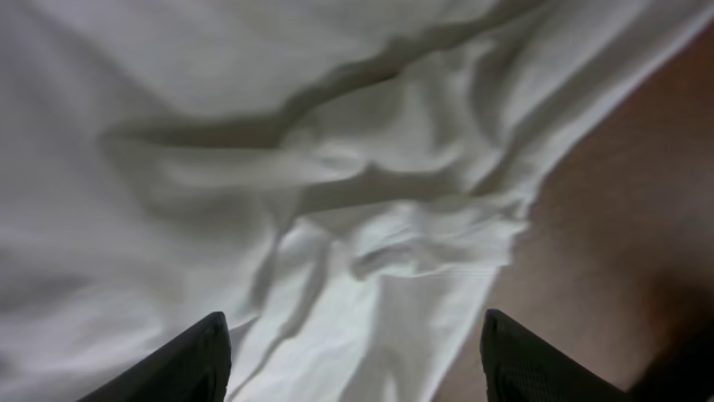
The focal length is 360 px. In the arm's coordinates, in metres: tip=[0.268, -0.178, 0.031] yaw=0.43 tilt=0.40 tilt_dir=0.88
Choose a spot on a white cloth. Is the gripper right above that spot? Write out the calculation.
White cloth: at (279, 156)
Spot straight below the gripper: (313, 261)
Offset right in the image: about -0.011 m
Offset up in the image: about 0.039 m
Image right, in the arm's axes = (cos(yaw), sin(yaw)) = (cos(0.43), sin(0.43)) = (0.909, 0.417)
Image up, in the arm's axes = (-sin(yaw), cos(yaw)) = (-0.417, 0.909)
Move = offset right * image right + offset up * image up = -0.011 * (0.909, 0.417) + 0.039 * (-0.417, 0.909) = (-0.026, 0.031) m
New position = tip + move = (0.268, -0.178) + (-0.026, 0.031) = (0.242, -0.147) m
Length of the move = sqrt((-0.026)^2 + 0.031^2) = 0.040 m
Lined up (within 0.02 m)? 0.040 >= 0.02, so no
